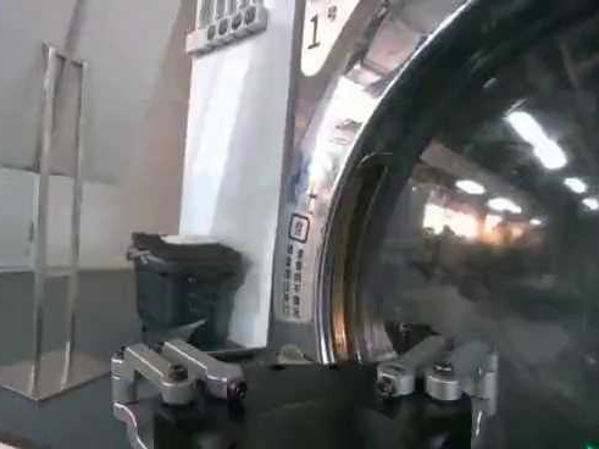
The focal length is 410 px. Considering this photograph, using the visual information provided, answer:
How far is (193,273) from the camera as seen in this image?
1.519 meters

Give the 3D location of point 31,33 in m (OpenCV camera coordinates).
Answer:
(-0.797, -0.566, 1.160)

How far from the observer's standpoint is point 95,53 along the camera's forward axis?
131.6cm

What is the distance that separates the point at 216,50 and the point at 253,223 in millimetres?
877

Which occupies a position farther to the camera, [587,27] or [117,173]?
[117,173]

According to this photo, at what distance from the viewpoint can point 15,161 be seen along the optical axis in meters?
1.206

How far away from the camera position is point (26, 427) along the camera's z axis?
1.002 meters

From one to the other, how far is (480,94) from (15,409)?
53.74 inches

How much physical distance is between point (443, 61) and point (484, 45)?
0.027 metres

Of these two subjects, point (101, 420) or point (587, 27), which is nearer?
point (587, 27)

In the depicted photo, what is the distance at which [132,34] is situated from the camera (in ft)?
4.555

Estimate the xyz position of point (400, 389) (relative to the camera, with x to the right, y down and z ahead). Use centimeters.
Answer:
(3.6, 5.8, 14.3)

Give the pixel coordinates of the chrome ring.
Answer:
(339,244)

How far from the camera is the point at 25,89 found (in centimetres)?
118.2

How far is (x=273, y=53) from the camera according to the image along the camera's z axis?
1.608 metres

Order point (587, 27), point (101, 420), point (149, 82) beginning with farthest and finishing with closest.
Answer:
point (149, 82) > point (101, 420) > point (587, 27)

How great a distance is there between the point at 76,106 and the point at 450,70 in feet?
4.435

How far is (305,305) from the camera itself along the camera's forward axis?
1.130ft
